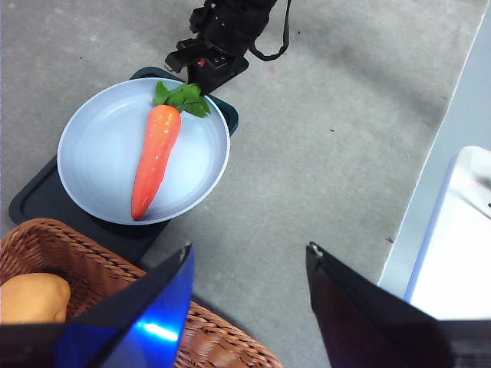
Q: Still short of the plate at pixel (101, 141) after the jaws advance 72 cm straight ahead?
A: no
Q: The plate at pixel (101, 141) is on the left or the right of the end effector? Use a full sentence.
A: Measured against the claw, the plate at pixel (101, 141) lies left.
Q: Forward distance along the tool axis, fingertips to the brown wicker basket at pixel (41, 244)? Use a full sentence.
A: In the gripper's forward direction, the gap from the tips to the brown wicker basket at pixel (41, 244) measures 189 mm.
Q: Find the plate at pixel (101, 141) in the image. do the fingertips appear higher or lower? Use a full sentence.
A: In the image, the fingertips appear lower than the plate at pixel (101, 141).
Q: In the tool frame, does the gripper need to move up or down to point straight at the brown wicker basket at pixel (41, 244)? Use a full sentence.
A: In the gripper's own frame, the vertical direction toward the brown wicker basket at pixel (41, 244) is down.
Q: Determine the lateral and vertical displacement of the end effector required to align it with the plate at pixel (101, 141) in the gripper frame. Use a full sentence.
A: The in-plane displacement from the gripper axis to the plate at pixel (101, 141) amounts to 190 mm left and 33 mm down.
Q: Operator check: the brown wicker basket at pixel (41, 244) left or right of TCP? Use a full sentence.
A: From the hand's current position, the brown wicker basket at pixel (41, 244) is to the left.
